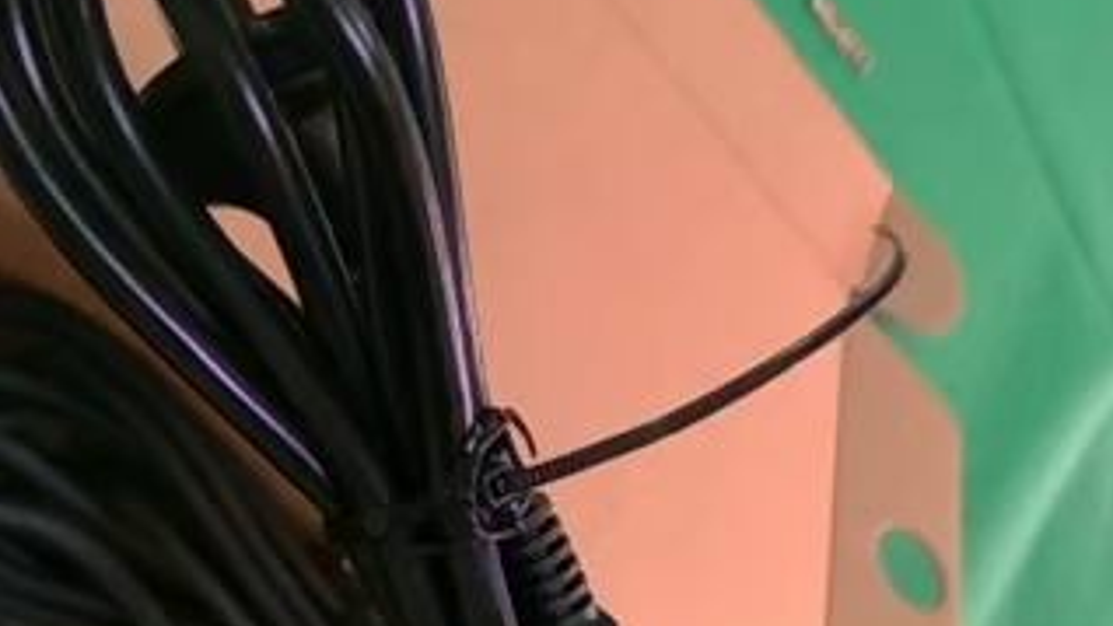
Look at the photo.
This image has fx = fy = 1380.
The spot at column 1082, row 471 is 0cm above the table.
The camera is 26cm above the table.
